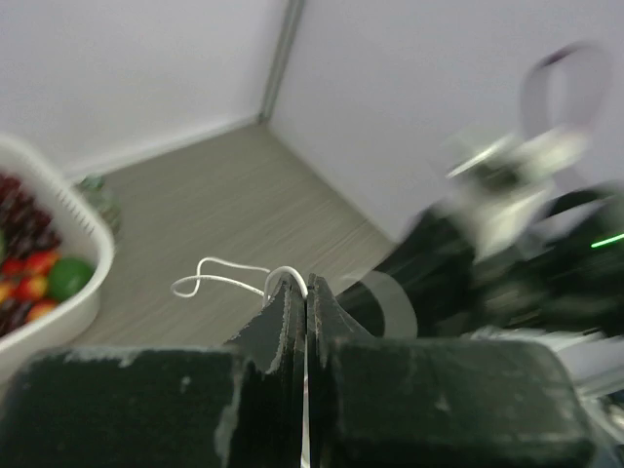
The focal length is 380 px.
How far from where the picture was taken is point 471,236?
0.787 ft

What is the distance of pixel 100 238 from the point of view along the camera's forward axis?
20.38 inches

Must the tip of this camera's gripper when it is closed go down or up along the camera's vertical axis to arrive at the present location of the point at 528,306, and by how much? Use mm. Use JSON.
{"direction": "down", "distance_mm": 29}

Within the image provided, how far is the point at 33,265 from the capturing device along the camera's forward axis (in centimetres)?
54.1

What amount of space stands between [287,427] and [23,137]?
30.54 inches

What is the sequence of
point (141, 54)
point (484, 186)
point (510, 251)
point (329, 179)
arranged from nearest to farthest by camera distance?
point (484, 186) < point (510, 251) < point (141, 54) < point (329, 179)

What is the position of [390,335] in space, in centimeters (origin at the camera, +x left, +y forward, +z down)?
(-5.3, 26.0, 6.8)

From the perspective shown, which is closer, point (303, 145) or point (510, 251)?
point (510, 251)

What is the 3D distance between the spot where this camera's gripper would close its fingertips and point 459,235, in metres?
0.137

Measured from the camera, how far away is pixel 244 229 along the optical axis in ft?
2.618

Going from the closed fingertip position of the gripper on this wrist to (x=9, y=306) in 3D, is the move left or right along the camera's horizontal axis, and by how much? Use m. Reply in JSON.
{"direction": "left", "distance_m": 0.393}

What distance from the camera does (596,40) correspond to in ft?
1.812

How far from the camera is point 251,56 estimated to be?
892 millimetres

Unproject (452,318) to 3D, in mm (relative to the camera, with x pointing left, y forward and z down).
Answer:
(-92, 251, 54)

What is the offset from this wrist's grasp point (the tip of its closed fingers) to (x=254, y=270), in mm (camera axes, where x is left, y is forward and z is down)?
(109, 595, 48)

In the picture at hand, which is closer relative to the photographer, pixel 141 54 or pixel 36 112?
pixel 36 112

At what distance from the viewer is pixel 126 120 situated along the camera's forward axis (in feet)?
2.503

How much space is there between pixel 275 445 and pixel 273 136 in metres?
1.015

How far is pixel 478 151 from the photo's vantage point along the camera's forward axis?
0.218 m

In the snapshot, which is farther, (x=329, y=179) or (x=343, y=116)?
(x=329, y=179)

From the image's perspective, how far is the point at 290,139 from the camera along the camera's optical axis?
3.417ft

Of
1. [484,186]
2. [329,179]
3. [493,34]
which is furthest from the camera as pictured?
[329,179]

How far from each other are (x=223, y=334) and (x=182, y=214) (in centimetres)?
27.1

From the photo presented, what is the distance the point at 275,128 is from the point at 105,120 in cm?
45.4

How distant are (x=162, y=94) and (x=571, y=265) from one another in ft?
2.578

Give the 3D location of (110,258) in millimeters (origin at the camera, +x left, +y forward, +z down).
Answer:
(268, 504, 30)

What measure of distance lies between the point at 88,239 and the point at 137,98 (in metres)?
0.347
